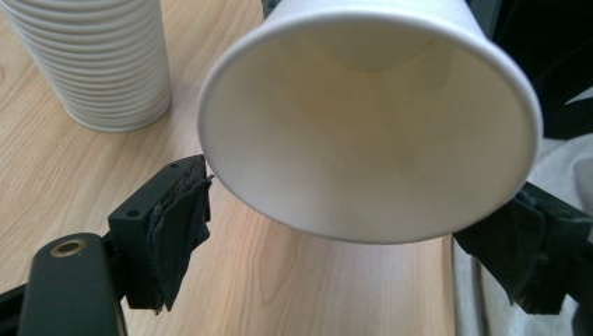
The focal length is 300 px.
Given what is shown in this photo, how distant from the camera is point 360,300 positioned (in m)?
0.19

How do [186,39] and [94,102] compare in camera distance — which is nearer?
[94,102]

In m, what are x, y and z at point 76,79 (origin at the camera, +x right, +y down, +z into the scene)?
(-0.122, -0.049, 0.167)

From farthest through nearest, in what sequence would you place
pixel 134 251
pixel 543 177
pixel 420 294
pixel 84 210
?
pixel 543 177 > pixel 420 294 > pixel 84 210 > pixel 134 251

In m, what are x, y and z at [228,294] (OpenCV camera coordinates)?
(-0.040, 0.074, 0.176)

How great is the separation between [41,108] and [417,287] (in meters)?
0.28

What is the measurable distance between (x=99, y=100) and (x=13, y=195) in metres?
0.07

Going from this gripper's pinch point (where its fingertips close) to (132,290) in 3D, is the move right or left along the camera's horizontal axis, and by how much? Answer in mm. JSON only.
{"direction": "left", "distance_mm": 46}

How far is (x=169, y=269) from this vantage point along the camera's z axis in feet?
0.23

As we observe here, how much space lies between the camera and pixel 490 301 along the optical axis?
193 mm

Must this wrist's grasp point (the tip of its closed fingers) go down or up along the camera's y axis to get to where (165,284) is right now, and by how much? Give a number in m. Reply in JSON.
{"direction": "down", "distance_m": 0.025}

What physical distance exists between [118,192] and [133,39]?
92mm

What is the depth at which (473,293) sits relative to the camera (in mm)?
211

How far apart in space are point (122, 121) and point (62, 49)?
5.8cm

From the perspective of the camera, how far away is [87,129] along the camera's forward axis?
20.4 cm

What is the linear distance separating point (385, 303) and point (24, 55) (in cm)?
30.7

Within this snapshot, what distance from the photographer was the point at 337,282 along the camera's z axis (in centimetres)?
19.6

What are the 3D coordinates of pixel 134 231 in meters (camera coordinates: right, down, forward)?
(-0.033, 0.013, 0.062)

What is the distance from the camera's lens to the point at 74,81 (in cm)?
16.9

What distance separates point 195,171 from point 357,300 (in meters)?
0.15

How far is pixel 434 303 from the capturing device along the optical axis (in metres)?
0.20

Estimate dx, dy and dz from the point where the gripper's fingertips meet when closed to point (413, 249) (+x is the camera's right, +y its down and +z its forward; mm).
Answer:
(75, 58, 110)

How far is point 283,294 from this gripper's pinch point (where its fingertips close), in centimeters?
10.6

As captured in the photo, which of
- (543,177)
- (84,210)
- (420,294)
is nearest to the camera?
(84,210)

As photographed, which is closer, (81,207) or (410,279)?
(81,207)

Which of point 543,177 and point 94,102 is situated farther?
point 543,177

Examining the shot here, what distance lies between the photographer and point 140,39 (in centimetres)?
16.5
